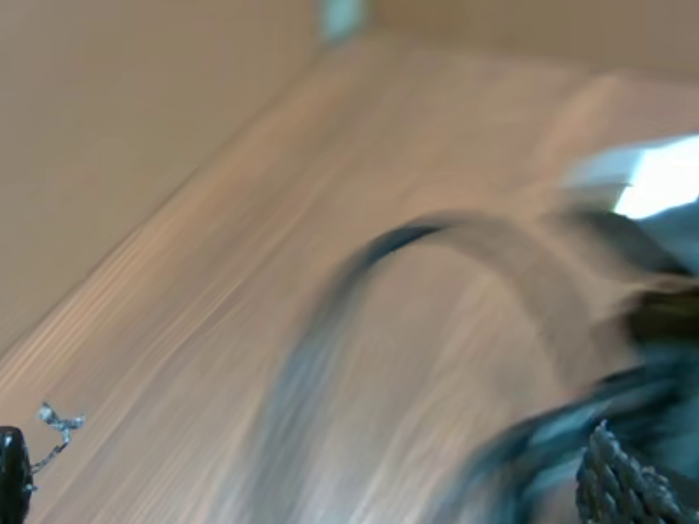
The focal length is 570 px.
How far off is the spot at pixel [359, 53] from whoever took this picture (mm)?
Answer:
Approx. 892 mm.
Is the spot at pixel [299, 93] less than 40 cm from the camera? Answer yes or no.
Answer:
No.
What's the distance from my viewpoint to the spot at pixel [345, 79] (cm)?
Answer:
Approx. 84.2 cm.
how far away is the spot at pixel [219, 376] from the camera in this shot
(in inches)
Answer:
Approx. 20.0 in.
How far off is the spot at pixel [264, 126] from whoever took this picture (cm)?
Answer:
Approx. 77.5 cm.
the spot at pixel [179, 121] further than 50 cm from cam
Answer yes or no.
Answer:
Yes.
